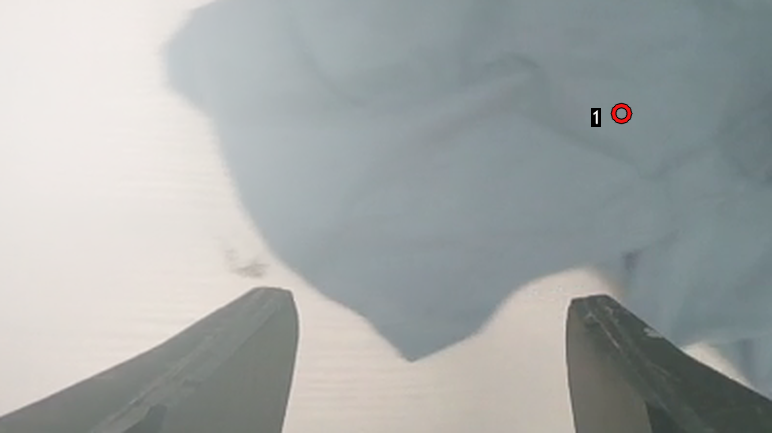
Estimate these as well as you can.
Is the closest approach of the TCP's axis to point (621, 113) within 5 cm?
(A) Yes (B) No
(B) No
